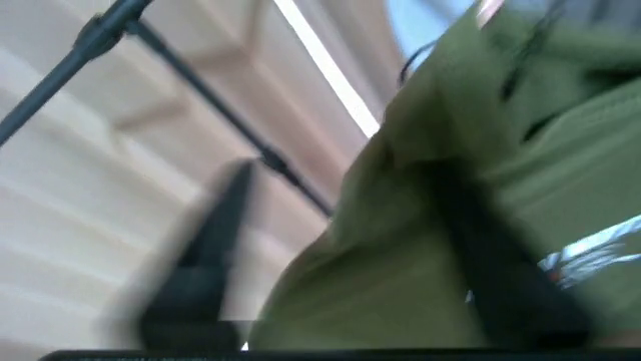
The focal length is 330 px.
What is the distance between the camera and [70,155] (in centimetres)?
66.2

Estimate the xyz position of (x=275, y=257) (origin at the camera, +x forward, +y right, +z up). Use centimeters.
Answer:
(102.9, -12.6, -23.7)

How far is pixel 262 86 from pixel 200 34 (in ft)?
0.528

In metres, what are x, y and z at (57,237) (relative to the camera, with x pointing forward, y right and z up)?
(0.768, -0.611, -0.131)

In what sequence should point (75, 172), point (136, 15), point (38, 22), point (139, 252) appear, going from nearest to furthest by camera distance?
point (136, 15) → point (38, 22) → point (75, 172) → point (139, 252)

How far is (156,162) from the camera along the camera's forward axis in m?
0.700

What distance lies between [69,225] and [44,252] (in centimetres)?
10.7

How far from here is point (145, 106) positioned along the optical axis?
2.106 feet

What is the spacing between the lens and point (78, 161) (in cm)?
67.4

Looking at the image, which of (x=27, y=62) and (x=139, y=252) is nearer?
(x=27, y=62)

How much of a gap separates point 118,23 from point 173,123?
0.326 m

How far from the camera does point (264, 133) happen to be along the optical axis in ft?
2.436

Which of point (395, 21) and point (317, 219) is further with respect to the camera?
point (317, 219)

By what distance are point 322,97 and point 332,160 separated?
0.731 ft

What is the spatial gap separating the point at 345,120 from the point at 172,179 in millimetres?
423

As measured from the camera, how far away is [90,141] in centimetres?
65.9

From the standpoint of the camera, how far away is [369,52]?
0.689 metres

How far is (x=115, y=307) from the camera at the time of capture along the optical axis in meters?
0.987

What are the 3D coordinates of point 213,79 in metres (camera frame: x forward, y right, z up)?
(0.630, -0.198, 0.198)

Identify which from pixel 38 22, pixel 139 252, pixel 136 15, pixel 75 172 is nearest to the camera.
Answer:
pixel 136 15

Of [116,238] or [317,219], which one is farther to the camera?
[317,219]

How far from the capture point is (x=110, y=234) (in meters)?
0.805

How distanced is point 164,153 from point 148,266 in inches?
15.96
